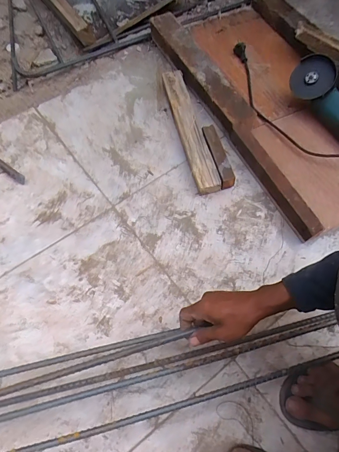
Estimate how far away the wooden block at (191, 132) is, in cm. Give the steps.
Edges: (170, 70), (213, 192)
True size ~ 31.9 cm
Apparent size = sqrt((213 - 170)**2 + (192 - 70)**2) = 129 px
Focal length ~ 320 px
Distance from the camera = focal length * true size / apparent size = 320 * 31.9 / 129 = 79.1 cm
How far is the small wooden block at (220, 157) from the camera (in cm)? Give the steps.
Edges: (209, 125), (230, 187)
True size ~ 15.4 cm
Apparent size = sqrt((230 - 209)**2 + (187 - 125)**2) = 65 px
Distance from the camera = focal length * true size / apparent size = 320 * 15.4 / 65 = 75.8 cm
